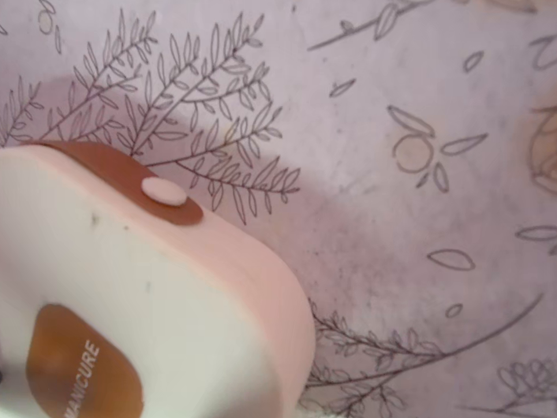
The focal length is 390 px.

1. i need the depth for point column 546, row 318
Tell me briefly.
Maybe 0.087 meters.
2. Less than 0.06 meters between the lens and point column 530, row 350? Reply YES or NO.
NO
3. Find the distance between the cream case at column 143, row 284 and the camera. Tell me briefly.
Maybe 0.088 meters.
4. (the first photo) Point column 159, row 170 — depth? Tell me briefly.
Approximately 0.112 meters.
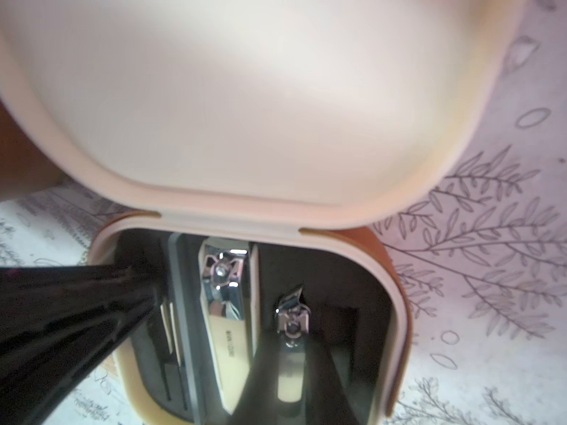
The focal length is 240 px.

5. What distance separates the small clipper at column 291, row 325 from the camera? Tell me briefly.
About 0.088 meters.
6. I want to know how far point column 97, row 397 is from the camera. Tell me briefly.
Estimated at 0.154 meters.
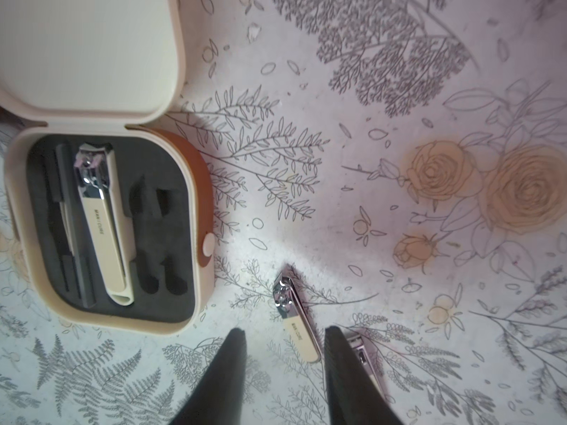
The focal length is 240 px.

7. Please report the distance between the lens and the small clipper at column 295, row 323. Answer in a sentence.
The camera is 0.134 meters from the small clipper at column 295, row 323.
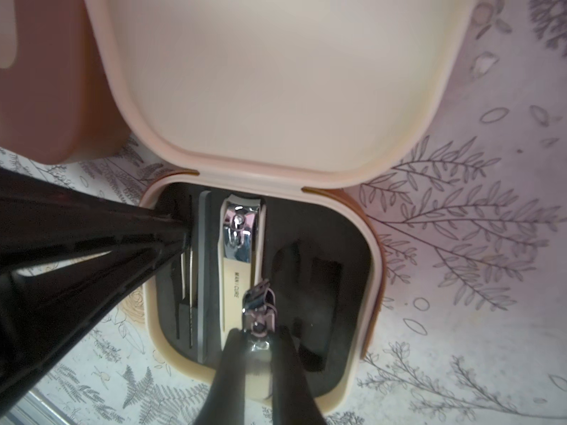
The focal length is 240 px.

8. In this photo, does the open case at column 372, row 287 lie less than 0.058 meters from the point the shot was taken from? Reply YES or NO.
NO
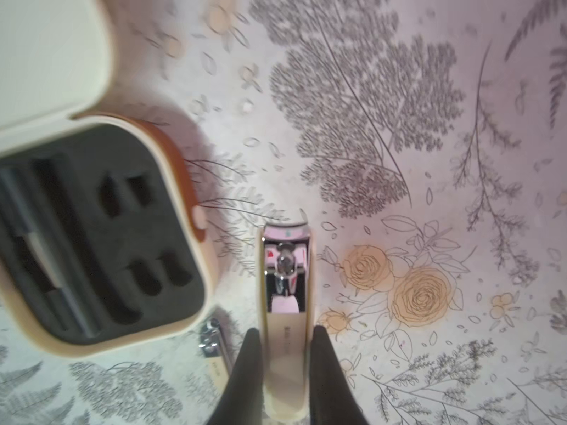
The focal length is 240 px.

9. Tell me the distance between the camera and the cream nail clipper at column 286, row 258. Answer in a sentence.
I'd estimate 0.082 meters.
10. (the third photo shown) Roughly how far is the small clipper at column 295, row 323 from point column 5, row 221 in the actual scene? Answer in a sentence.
My estimate is 0.203 meters.
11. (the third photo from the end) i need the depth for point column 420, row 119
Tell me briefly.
Looks like 0.110 meters.
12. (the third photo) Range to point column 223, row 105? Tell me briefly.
0.120 meters or so.
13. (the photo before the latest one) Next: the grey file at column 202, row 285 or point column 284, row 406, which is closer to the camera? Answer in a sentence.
The closer one is point column 284, row 406.
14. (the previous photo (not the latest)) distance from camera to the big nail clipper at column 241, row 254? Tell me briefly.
0.101 meters from the camera.
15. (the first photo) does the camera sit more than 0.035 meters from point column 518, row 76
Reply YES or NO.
YES
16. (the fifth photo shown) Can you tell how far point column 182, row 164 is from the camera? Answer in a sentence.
Point column 182, row 164 sits about 0.120 meters away.
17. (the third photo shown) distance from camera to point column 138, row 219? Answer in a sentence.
That's 0.136 meters.
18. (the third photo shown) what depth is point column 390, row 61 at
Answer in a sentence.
Point column 390, row 61 sits about 0.106 meters away.
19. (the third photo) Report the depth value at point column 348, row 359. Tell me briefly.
About 0.077 meters.
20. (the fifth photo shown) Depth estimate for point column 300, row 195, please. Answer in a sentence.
It's 0.130 meters away.
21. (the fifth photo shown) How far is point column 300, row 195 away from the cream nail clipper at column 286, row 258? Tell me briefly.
Around 0.054 meters.
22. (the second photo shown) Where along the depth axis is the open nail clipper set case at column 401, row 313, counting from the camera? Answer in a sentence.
It's 0.070 meters away.
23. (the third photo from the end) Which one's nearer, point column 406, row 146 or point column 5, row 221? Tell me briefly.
point column 406, row 146
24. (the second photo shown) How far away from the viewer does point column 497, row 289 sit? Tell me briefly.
Around 0.080 meters.
